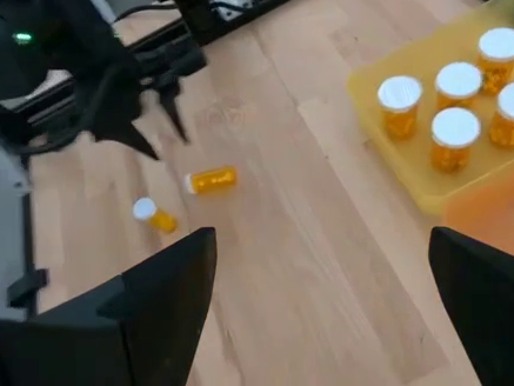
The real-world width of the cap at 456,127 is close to 4cm.
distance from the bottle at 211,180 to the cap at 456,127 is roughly 29cm
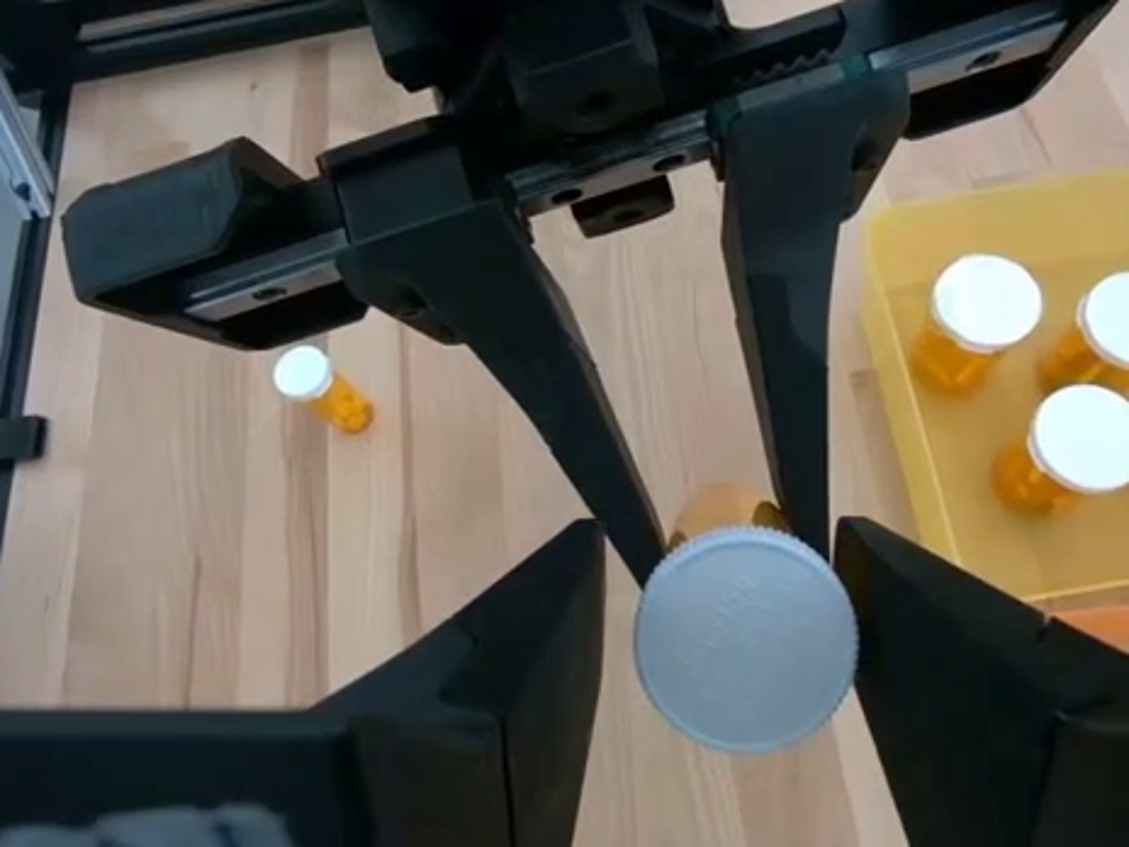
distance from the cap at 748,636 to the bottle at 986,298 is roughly 30cm
